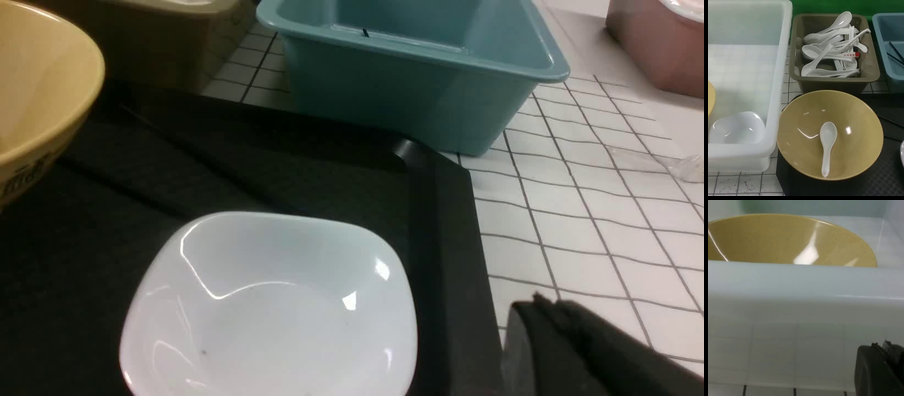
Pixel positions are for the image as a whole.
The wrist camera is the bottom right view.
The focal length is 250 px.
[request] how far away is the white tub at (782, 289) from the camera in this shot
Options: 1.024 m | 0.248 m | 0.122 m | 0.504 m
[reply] 0.122 m
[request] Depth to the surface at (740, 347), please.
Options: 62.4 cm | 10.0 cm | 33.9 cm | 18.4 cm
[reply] 18.4 cm
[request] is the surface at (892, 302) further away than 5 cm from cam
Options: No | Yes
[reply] Yes
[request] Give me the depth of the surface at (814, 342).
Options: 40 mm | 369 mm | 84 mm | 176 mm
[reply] 176 mm
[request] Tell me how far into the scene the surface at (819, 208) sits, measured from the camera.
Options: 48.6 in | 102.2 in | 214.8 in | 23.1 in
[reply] 23.1 in
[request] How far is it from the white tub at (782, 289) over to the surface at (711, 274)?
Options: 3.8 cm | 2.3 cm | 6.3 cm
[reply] 3.8 cm
